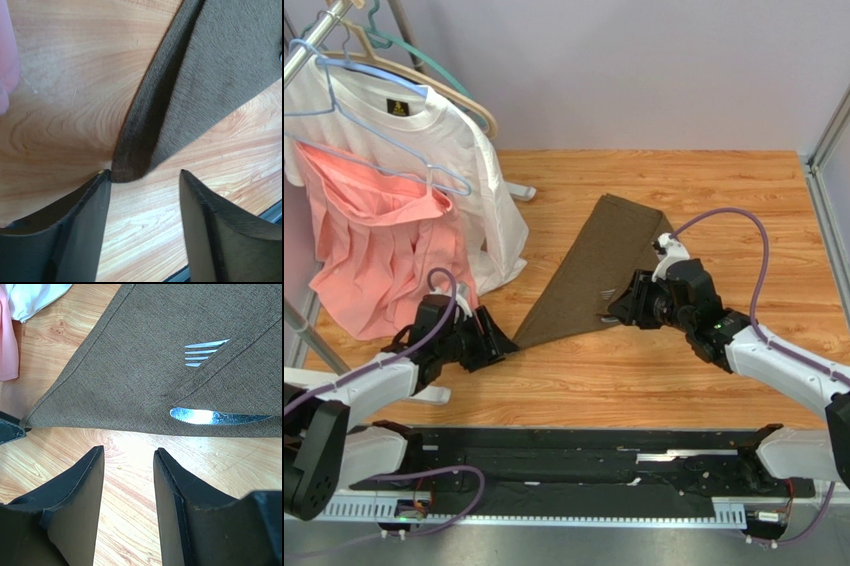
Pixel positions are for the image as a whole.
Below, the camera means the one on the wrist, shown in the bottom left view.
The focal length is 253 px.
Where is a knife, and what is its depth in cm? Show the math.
Location: (220, 416)
Edges: (169, 414), (255, 422)
Apparent size = √((255 − 169)² + (422 − 414)²) = 86 px
Actual size ≈ 7.2 cm
Depth = focal length × actual size ÷ apparent size = 253 × 7.2 ÷ 86 = 21.2 cm
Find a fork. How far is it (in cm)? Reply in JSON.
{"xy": [203, 351], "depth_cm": 21.8}
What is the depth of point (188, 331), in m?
0.227
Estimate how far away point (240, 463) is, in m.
0.204
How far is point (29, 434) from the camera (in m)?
0.352
